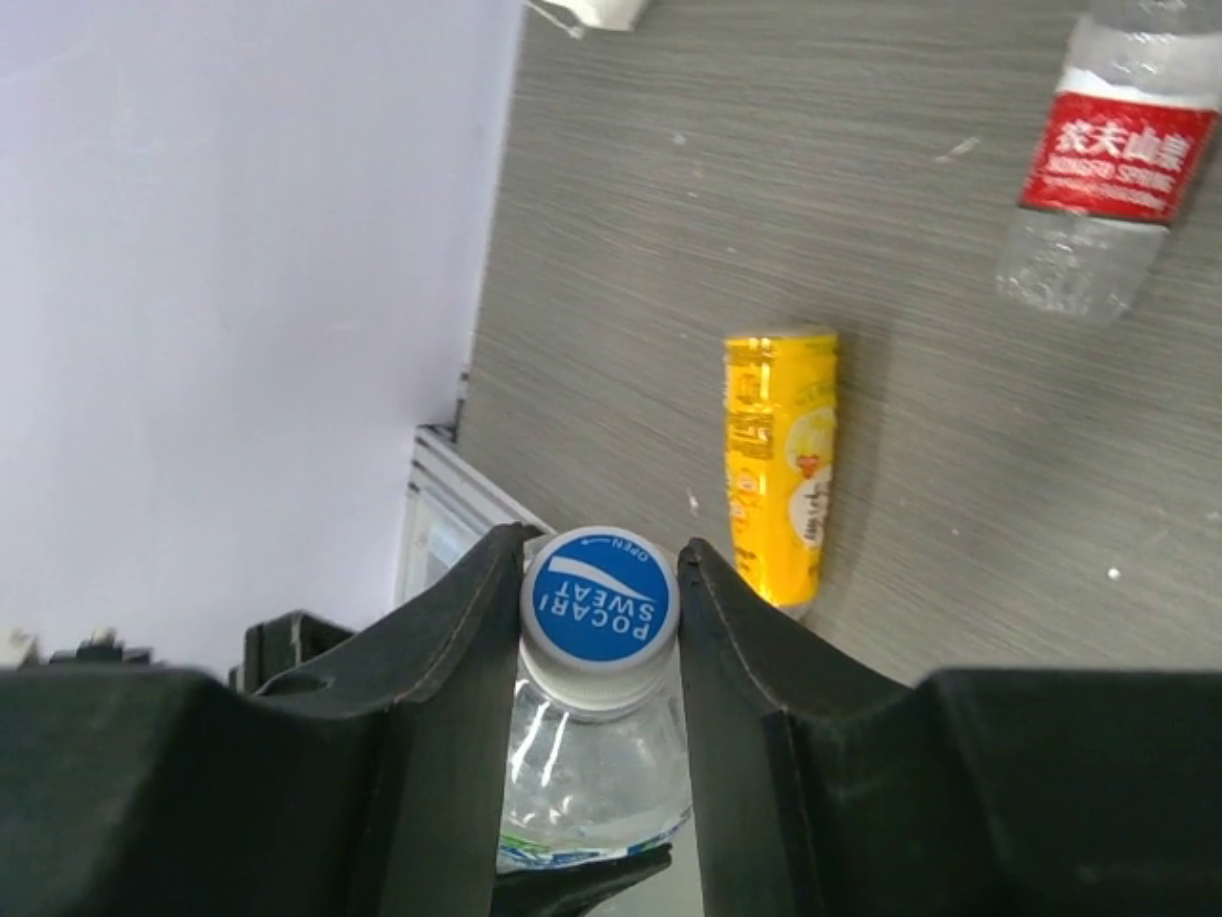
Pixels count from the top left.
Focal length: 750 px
Prompt: What does the blue-white label at (600,597) measure across, in cm?
Response: roughly 2.3 centimetres

Prompt: How long would a straight line from the yellow bottle at (778,373) to the blue-white label at (600,597) be, in cm?
Response: Close to 32.8 centimetres.

Prompt: What's the camera depth reading for the red label at (1117,161), in cm?
Response: 30.9 centimetres, roughly.

Prompt: How much distance separates the camera from the blue-white label at (600,597), in cm?
Response: About 12.9 centimetres from the camera.

